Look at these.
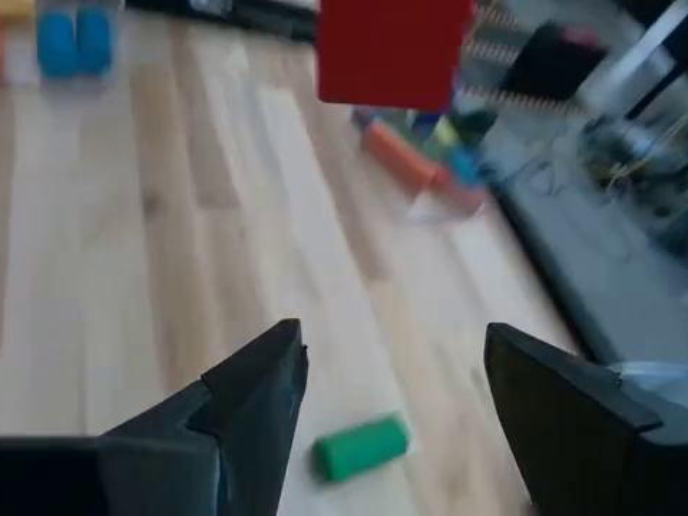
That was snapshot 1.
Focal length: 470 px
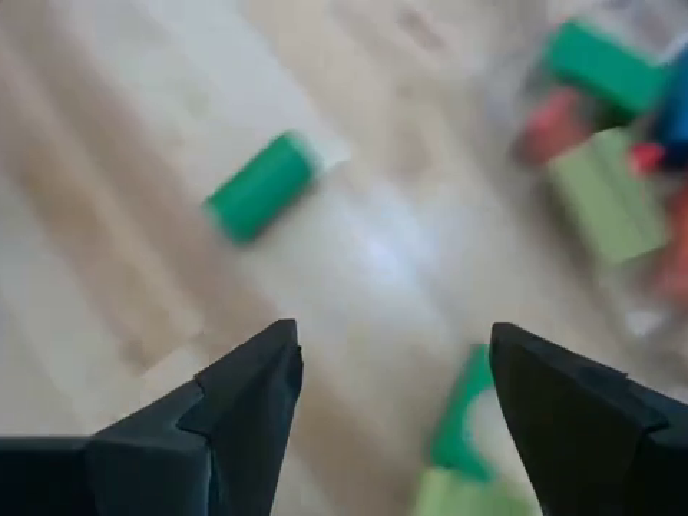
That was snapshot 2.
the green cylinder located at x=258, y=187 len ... 6 centimeters
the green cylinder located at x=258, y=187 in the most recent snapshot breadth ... 3 centimeters
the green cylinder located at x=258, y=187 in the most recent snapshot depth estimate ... 25 centimeters
